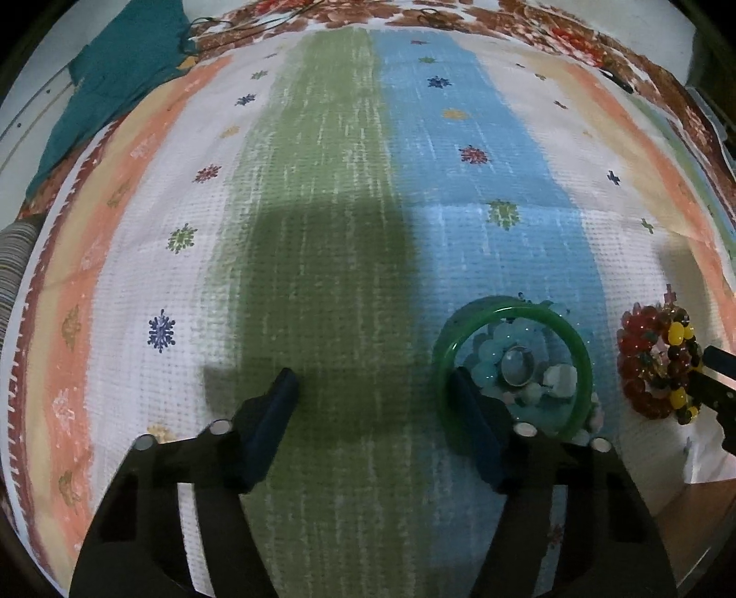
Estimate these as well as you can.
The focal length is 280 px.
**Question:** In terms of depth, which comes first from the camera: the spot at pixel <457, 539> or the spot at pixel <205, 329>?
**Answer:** spot at pixel <457, 539>

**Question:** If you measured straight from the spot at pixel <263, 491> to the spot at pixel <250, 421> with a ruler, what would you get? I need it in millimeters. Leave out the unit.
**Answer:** 48

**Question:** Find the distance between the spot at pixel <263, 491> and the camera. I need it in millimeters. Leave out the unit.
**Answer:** 94

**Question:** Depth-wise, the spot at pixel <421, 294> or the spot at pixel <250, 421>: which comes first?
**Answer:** spot at pixel <250, 421>

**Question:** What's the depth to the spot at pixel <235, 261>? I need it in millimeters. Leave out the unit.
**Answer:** 134

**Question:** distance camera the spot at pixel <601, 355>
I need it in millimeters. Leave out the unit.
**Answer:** 112

